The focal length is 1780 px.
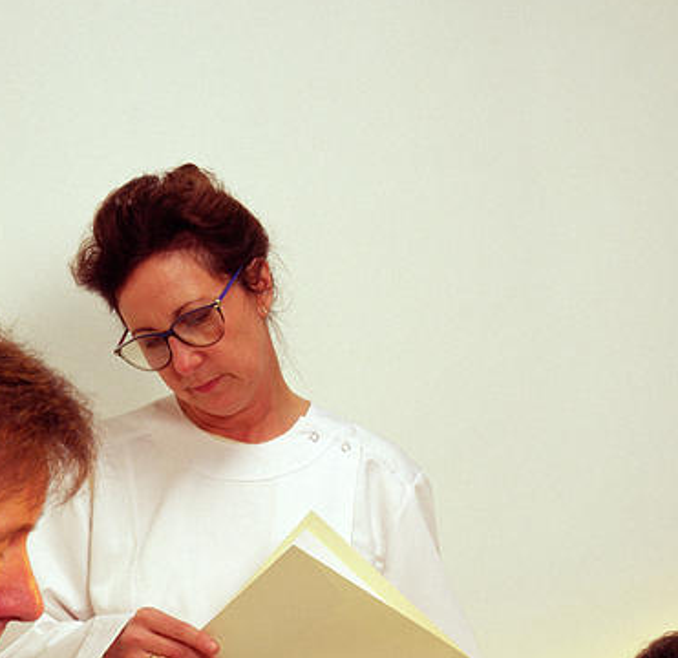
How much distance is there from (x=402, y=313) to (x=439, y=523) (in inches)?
17.1

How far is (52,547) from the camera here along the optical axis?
9.72 ft

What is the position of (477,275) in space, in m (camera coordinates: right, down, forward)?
(0.29, -0.11, 3.65)

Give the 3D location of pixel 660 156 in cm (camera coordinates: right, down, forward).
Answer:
(68, -36, 373)

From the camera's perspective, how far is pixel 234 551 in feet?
9.63

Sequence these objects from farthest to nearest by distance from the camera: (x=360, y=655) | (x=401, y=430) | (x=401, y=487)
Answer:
(x=401, y=430) > (x=401, y=487) > (x=360, y=655)

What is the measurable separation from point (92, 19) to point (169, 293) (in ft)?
3.40

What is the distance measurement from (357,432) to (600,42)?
115 centimetres

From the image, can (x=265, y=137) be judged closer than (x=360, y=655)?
No

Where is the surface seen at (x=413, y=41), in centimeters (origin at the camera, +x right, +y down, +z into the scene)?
(16, -59, 370)

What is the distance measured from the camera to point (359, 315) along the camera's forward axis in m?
3.61

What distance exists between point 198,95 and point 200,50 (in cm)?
9

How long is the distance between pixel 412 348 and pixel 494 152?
0.45 metres

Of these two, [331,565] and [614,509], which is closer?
[331,565]

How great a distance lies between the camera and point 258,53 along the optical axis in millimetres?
3656

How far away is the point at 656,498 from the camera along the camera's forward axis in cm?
361

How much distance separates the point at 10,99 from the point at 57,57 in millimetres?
127

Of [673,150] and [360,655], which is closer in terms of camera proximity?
[360,655]

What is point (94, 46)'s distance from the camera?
11.8ft

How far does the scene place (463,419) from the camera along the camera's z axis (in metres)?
3.60

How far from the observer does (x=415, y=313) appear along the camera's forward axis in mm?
3621

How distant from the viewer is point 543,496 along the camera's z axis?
3.58 meters

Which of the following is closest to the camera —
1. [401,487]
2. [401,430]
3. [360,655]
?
[360,655]
